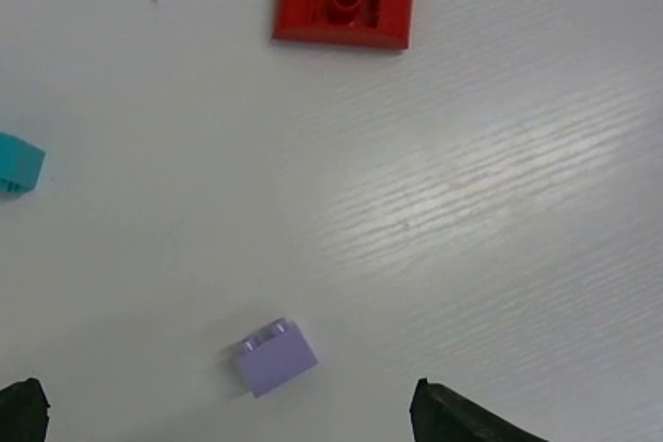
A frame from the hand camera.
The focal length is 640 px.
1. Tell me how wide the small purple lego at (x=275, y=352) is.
0.031 metres
